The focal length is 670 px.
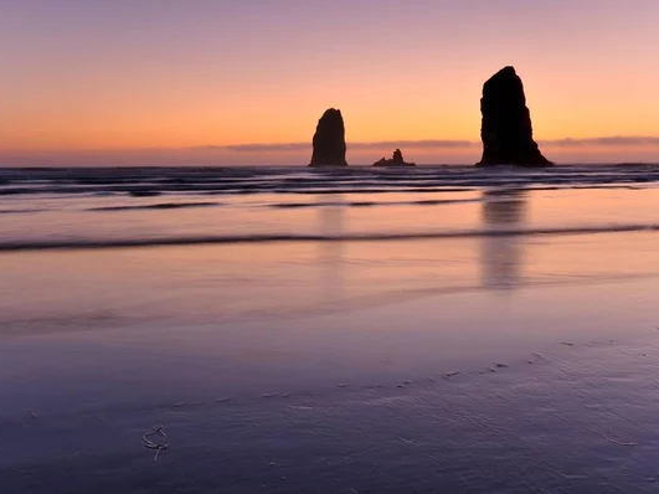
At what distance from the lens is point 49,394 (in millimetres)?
4010

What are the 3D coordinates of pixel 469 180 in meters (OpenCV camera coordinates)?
(10.33, -4.89, 49.45)

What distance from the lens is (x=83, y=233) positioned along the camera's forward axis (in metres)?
13.6

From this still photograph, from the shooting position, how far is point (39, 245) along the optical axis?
11.9m

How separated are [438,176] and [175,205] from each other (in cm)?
4237

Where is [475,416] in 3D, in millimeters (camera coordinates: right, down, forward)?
(781, 903, 3580)

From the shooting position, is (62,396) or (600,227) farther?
(600,227)

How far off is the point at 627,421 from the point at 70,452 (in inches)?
110

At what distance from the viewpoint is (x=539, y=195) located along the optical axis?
28364mm

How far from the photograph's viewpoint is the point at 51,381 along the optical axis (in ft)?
14.0

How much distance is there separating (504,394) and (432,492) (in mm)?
1292

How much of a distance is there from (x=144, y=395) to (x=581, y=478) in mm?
2432

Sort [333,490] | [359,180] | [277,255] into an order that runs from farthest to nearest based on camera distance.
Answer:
[359,180], [277,255], [333,490]

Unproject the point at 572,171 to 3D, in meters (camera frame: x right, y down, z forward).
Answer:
(28.78, -8.88, 79.32)

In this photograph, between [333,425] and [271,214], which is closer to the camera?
[333,425]

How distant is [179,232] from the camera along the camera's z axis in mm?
13940

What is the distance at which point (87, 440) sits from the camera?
3.30 metres

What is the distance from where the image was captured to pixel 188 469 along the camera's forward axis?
9.73 ft

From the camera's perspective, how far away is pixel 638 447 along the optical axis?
10.3 ft

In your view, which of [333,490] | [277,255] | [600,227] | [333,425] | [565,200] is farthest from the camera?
[565,200]

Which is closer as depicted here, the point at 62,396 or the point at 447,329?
the point at 62,396

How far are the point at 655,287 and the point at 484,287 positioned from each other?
1850mm

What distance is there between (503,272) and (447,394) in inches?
190
